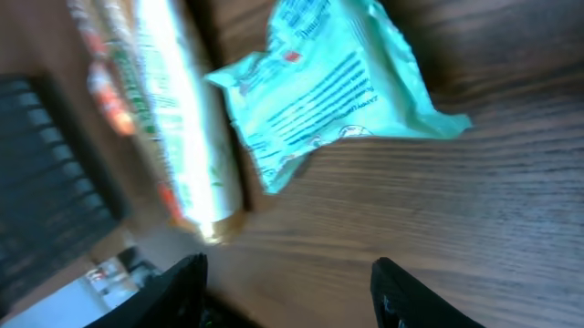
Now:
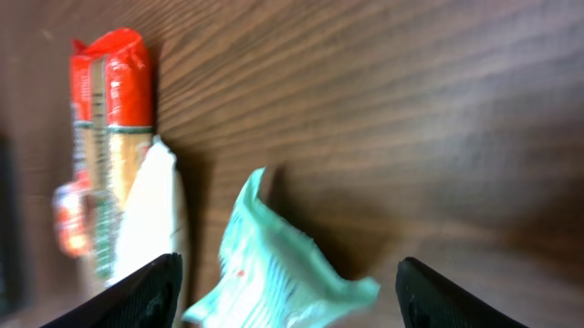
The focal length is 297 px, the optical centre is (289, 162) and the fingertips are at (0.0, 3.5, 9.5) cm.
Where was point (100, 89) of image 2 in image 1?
out of view
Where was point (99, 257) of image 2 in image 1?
[141, 116]
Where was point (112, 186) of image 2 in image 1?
[117, 27]
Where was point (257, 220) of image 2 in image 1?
out of view
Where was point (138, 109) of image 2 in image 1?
out of view
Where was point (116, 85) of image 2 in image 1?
out of view
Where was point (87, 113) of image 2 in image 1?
out of view
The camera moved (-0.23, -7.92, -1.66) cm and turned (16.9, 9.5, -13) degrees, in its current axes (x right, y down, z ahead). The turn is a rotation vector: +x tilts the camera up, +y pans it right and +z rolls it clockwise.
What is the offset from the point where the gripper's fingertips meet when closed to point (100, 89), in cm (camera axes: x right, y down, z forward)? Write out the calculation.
Match in image 1: out of view, so can't triangulate
Depth by eye ≈ 21.1 cm
Right of the camera = (x - centre x) · depth / focal length = (100 - 289) · 21.1 / 297 = -13.4 cm
Down from the camera = (y - centre y) · depth / focal length = (89 - 162) · 21.1 / 297 = -5.2 cm
From the fingertips = (right, down, depth) - fingertips = (-13.4, -5.2, 21.1) - (0.0, 3.5, 9.5) = (-13.4, -8.7, 11.6) cm
Between the fingers? no
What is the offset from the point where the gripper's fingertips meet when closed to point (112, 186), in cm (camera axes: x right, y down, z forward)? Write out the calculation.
Match in image 1: (117, 27)
Lens distortion: small
With the camera's turn undone = (117, 27) rotated by (-16.9, -9.5, 13) degrees = (94, 75)
Disparity in y = 75 - 186 = -111 px
Pixels from centre = 75 - 162 = -87 px
Depth = (focal length · move down - pixels from centre · move ahead) / disparity = (297 · (-7.92) - (-87) · (-1.66)) / (-111) = (-2352.24 - 144.42) / (-111) = -2496.66 / (-111) = 22.5 cm
Right of the camera = (x - centre x) · depth / focal length = (112 - 289) · 22.5 / 297 = -13.4 cm
Down from the camera = (y - centre y) · depth / focal length = (186 - 162) · 22.5 / 297 = 1.8 cm
From the fingertips = (right, down, depth) - fingertips = (-13.4, 1.8, 22.5) - (0.0, 3.5, 9.5) = (-13.4, -1.7, 13.0) cm
Between the fingers? no
